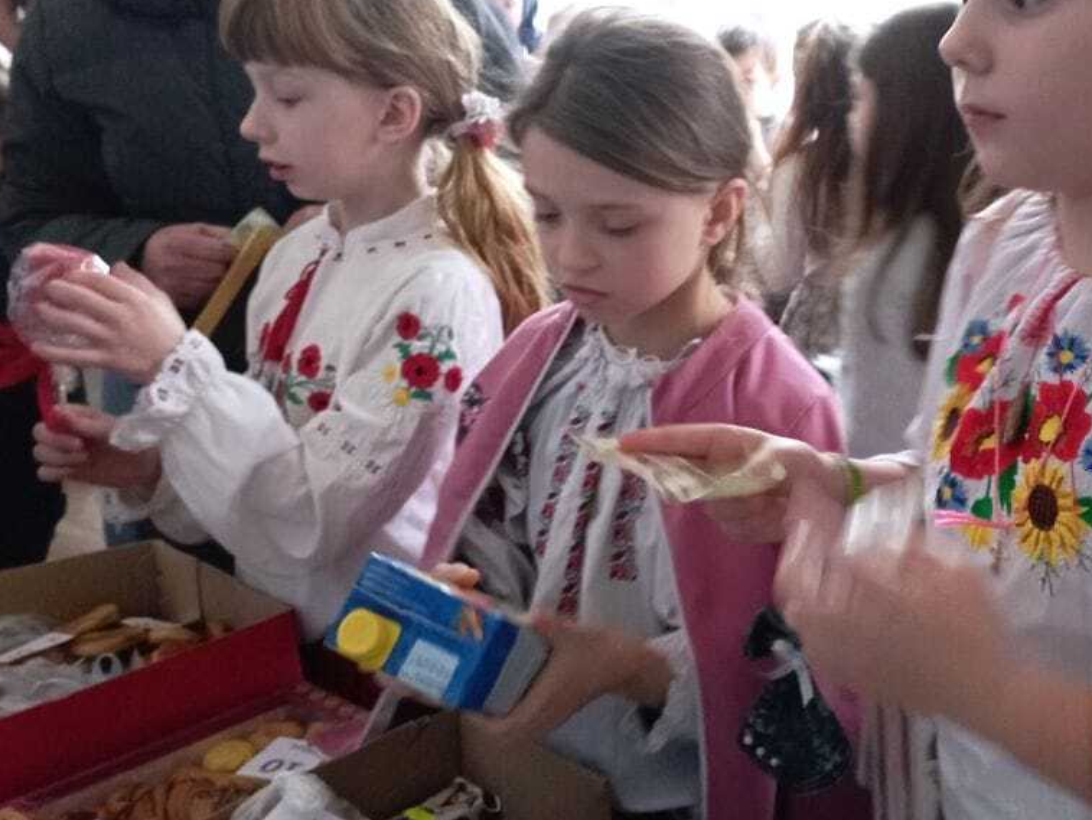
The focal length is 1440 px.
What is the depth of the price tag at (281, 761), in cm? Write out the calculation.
Endpoints: (236, 774), (324, 755)
Actual size ≈ 7.7 cm
Size in the image = √((324 − 236)² + (774 − 755)²) = 90 px
Depth = focal length × actual size / size in the image = 1440 × 7.7 / 90 = 123.2 cm
